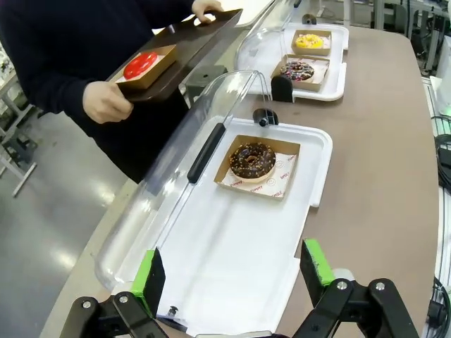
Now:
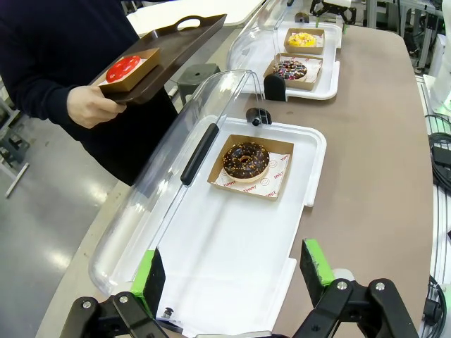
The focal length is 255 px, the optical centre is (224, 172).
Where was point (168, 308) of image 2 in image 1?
[173, 307]
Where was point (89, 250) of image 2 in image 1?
[95, 249]
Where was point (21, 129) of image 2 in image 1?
[29, 130]
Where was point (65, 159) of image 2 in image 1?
[73, 159]
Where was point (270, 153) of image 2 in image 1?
[277, 154]
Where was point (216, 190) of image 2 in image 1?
[223, 190]
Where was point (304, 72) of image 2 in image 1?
[311, 73]
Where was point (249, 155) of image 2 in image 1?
[256, 155]
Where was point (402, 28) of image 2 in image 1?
[410, 30]
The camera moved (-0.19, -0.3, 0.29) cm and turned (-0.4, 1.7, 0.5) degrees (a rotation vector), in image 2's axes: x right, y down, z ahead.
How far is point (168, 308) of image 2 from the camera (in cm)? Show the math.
Match in image 1: (173, 307)
Lens distortion: too large to triangulate
Estimated depth: about 35.1 cm
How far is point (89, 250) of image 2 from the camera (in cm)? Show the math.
Match in image 1: (95, 249)
Lens distortion: too large to triangulate
Estimated depth: about 154.8 cm
